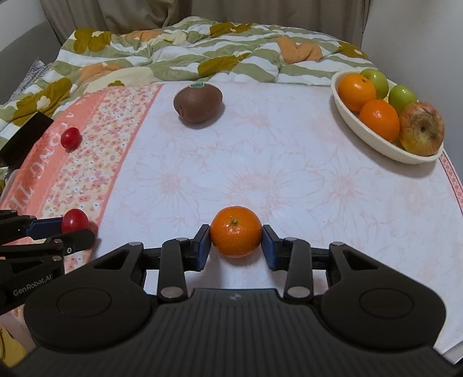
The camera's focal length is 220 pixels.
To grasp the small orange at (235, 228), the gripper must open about 32 millimeters.
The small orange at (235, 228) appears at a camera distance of 128 millimeters.
